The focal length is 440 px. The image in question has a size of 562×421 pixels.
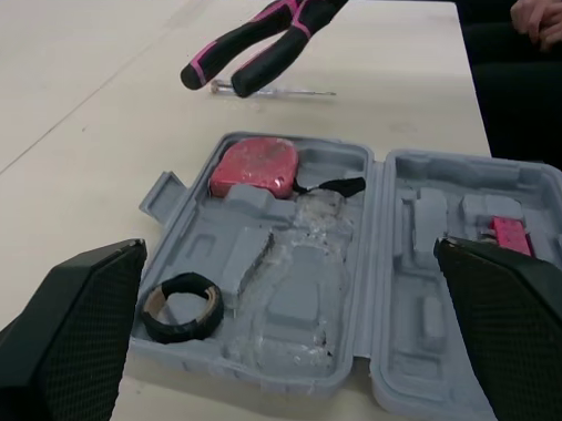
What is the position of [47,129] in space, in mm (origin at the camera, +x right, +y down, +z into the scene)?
(-225, -78, 406)

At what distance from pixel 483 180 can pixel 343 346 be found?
7.09 inches

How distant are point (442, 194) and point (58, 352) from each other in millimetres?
273

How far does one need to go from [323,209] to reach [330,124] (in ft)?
0.44

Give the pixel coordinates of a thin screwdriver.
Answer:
[271, 90]

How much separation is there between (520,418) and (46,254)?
0.28m

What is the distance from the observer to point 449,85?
0.47 m

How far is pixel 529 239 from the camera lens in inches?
10.56

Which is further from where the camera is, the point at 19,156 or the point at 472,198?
the point at 19,156

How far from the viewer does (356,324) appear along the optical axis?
22.0cm

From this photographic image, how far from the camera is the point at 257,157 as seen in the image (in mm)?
324

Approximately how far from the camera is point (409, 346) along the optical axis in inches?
8.51

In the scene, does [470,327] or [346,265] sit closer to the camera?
[470,327]

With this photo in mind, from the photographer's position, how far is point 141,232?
29.5cm

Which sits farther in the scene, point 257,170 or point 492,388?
point 257,170

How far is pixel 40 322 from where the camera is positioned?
0.06 meters

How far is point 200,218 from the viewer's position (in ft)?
0.95

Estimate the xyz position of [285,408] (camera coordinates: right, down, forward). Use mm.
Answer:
(2, 92, 202)
